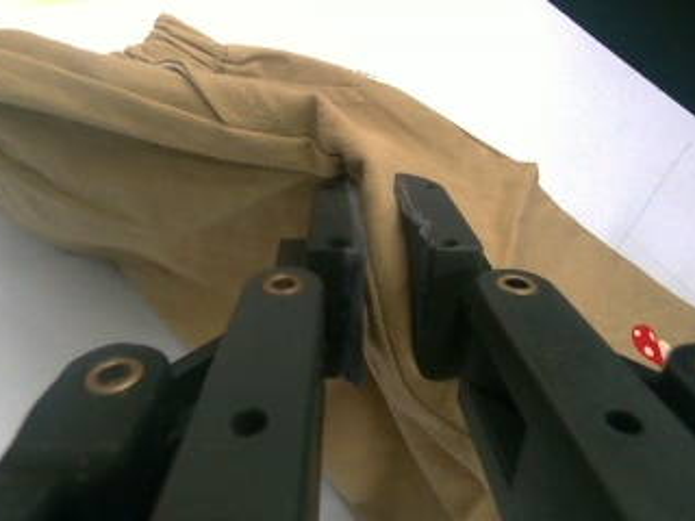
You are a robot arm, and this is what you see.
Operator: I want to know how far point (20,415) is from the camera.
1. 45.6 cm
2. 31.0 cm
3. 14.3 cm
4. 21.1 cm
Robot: 3
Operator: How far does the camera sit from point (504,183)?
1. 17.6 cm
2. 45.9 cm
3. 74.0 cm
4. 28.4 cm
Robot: 4
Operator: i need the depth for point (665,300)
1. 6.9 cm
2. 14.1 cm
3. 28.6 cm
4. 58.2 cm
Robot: 3
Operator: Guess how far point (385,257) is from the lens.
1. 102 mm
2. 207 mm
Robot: 1
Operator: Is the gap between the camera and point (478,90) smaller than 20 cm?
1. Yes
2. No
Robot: 2
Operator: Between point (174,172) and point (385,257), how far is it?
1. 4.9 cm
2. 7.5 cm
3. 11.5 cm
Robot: 2
